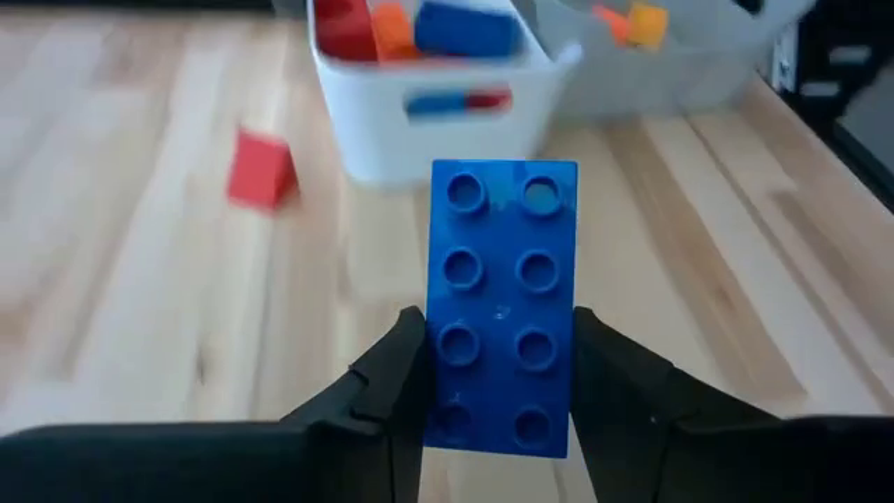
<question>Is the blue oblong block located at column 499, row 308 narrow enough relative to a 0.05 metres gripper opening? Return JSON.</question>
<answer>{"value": true}</answer>
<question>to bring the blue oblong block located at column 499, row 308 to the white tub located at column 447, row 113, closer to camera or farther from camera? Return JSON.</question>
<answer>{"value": "farther"}</answer>
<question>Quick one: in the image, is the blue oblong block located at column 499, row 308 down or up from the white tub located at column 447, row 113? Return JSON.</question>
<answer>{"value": "down"}</answer>
